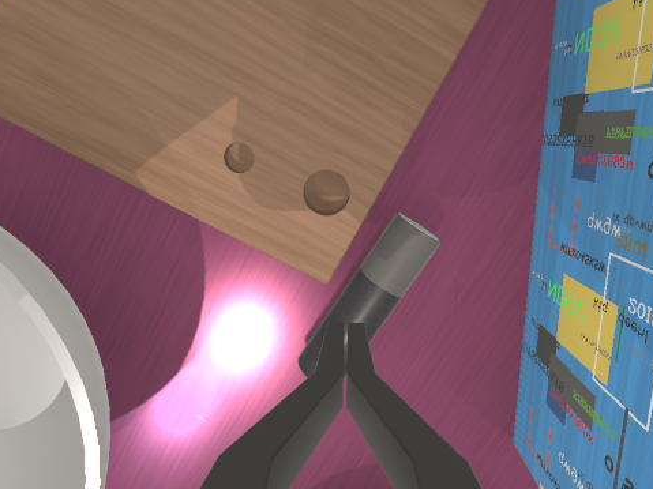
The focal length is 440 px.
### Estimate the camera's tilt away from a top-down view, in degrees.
Approx. 14°.

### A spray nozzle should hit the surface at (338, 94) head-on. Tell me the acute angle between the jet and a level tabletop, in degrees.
Approx. 90°.

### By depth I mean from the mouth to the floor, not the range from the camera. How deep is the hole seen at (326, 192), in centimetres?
Approx. 0.7 centimetres.

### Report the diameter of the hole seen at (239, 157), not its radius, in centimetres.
Approx. 1.0 centimetres.

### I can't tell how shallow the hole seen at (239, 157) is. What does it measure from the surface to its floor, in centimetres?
Approx. 0.5 centimetres.

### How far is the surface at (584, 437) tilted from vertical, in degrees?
Approx. 0°.

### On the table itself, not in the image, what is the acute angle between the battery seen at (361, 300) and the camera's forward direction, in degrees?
Approx. 28°.

